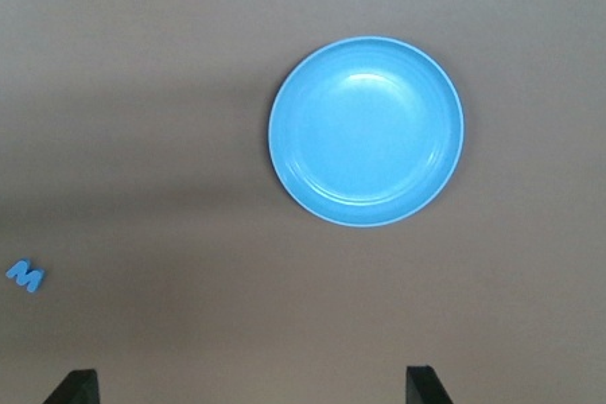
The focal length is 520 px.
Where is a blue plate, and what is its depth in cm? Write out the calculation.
Position in the image: (368, 123)
Edge pixels: (270, 131), (463, 131)
Size in the image = 463 - 270 = 193 px
Real size: about 19.7 cm
Depth = focal length * real size / size in the image = 520 * 19.7 / 193 = 53.1 cm
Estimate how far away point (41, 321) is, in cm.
63.6
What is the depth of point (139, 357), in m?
0.647
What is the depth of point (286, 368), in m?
0.644
